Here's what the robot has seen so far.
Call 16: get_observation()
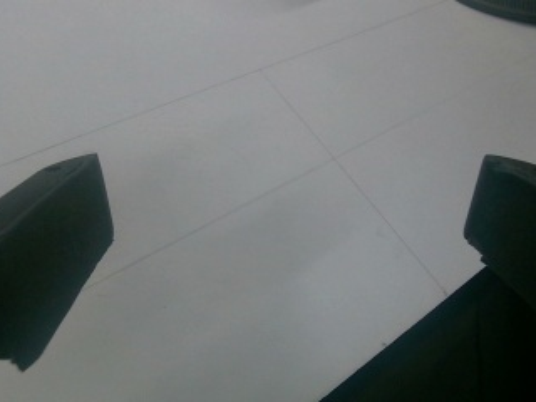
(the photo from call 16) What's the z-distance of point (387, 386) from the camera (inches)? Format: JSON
{"result_in": 7.0}
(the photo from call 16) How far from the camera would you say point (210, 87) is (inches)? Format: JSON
{"result_in": 10.2}
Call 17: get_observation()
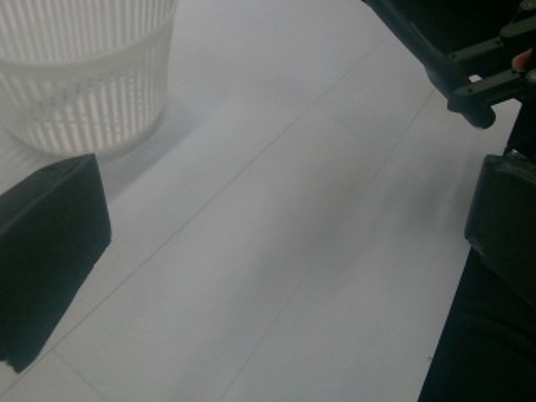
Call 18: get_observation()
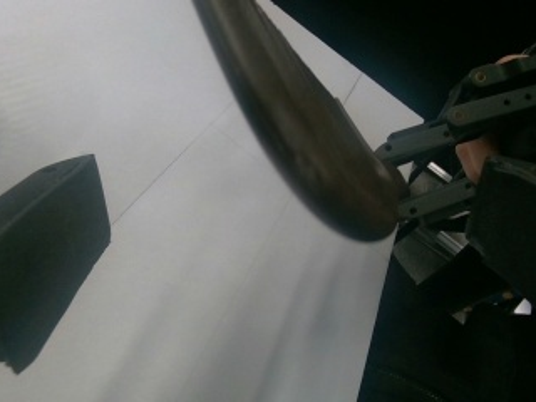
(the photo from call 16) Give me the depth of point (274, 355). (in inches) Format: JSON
{"result_in": 7.0}
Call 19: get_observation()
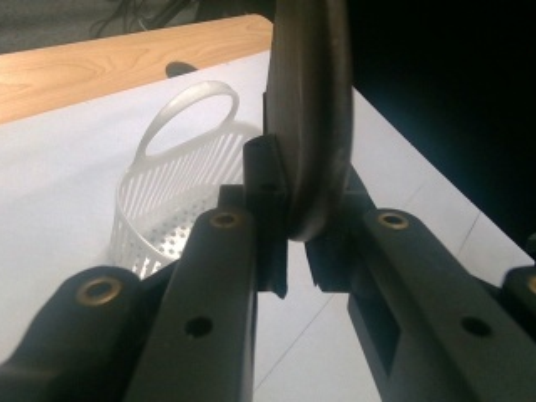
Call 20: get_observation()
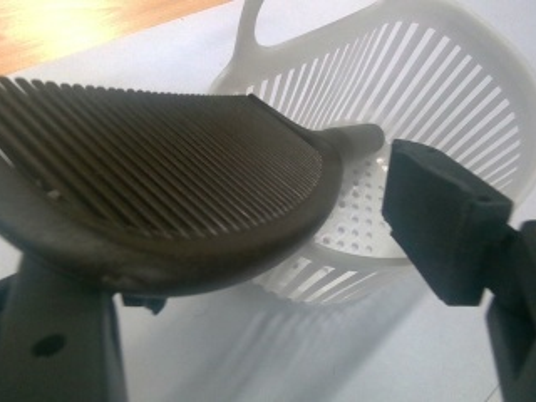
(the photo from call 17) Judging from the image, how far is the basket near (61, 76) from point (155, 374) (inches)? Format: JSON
{"result_in": 6.9}
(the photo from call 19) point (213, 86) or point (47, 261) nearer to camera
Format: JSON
{"result": "point (213, 86)"}
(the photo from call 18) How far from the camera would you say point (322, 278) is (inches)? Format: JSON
{"result_in": 11.2}
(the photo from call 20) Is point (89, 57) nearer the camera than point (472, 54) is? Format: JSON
{"result": false}
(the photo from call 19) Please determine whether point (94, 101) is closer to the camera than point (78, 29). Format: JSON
{"result": true}
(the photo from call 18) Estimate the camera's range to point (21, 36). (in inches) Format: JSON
{"result_in": 10.4}
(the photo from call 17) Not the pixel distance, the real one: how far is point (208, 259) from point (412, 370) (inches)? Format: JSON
{"result_in": 6.5}
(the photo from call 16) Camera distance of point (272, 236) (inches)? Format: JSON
{"result_in": 8.2}
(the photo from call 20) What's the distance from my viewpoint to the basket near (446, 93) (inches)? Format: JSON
{"result_in": 7.1}
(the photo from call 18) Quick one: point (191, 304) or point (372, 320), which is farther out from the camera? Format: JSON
{"result": "point (372, 320)"}
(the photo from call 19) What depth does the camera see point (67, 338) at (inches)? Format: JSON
{"result_in": 2.0}
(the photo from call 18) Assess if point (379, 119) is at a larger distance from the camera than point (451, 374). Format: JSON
{"result": true}
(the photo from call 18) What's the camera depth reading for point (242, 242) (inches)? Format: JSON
{"result_in": 10.5}
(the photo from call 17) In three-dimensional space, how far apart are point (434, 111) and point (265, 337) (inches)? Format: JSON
{"result_in": 13.4}
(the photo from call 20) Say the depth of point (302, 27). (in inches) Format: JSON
{"result_in": 11.0}
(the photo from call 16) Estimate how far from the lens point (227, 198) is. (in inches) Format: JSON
{"result_in": 8.5}
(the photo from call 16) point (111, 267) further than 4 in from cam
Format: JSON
{"result": true}
